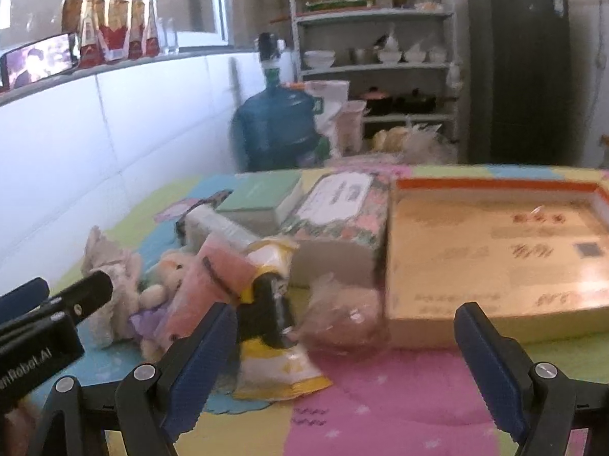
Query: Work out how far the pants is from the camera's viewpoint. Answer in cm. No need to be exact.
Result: I can't see the pants here.
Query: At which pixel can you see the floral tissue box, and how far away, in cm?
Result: x=338, y=224, 25 centimetres
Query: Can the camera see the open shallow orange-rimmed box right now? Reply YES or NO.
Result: YES.
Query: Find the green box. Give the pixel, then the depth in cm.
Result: x=263, y=198, 29 centimetres
